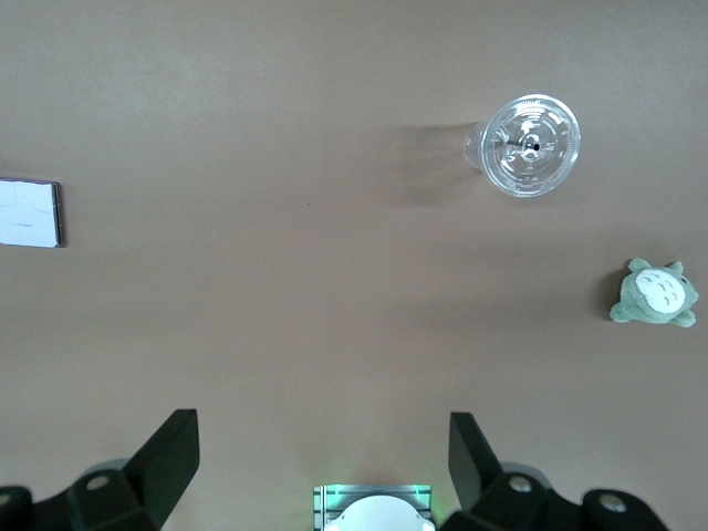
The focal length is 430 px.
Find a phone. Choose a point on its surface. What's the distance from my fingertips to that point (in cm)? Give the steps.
Where the fingertips would meet: pixel (328, 423), depth ≈ 16.4 cm
Phone: pixel (30, 212), depth ≈ 54.8 cm
Ahead = object depth - fingertip depth = 54.8 - 16.4 = 38.4 cm
Right of the fingertips ≈ -41.1 cm
Down from the fingertips ≈ -13.0 cm
Distance = sqrt(ahead^2 + right^2 + down^2) = sqrt(38.4^2 + (-41.1)^2 + (-13.0)^2) = 57.7 cm
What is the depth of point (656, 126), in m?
0.558
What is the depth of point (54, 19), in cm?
50.5
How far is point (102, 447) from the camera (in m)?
0.673
